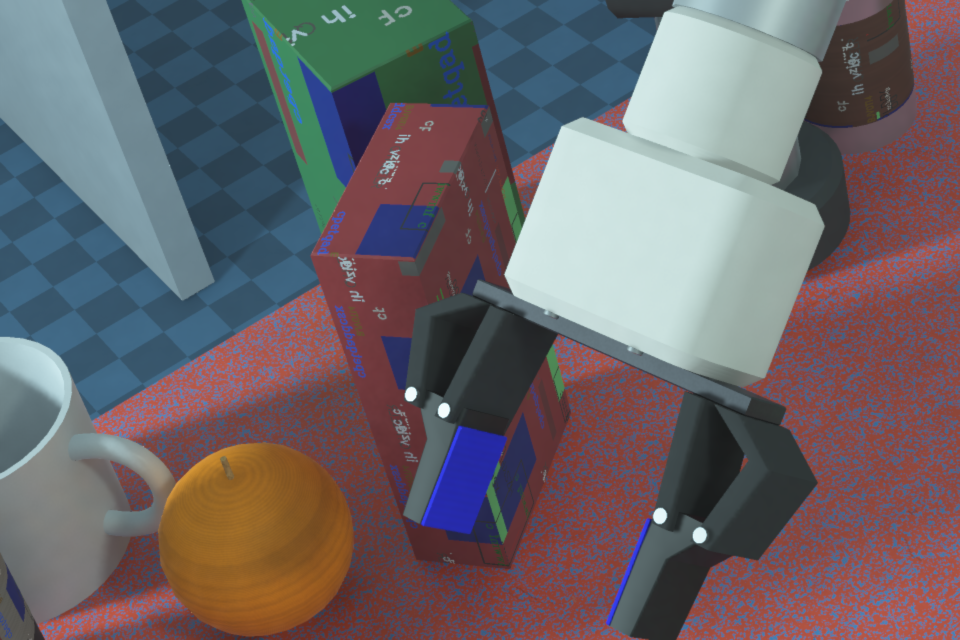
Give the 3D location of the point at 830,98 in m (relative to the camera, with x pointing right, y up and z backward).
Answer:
(0.152, 0.096, -1.034)

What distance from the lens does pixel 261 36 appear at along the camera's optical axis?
970mm

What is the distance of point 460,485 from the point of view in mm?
753

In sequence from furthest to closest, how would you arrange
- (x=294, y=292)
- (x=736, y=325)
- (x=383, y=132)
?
(x=294, y=292) > (x=383, y=132) > (x=736, y=325)

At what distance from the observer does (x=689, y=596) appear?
2.310 ft

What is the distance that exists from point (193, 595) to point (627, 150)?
0.276 m

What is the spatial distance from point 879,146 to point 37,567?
40.8cm

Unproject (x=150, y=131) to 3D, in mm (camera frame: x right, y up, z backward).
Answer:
(-324, 185, -2341)

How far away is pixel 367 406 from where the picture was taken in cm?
87.1

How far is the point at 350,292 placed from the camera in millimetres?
830

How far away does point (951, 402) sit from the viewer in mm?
928

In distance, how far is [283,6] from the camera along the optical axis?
95.3 cm

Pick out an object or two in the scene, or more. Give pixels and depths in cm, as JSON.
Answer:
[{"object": "mug", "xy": [63, 484], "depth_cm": 92.1}]

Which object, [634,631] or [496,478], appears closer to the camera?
[634,631]

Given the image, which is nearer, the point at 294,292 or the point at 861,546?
the point at 861,546

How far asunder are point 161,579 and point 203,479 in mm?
79

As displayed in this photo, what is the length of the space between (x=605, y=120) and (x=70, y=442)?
320 millimetres

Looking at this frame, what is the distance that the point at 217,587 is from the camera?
87.4 cm
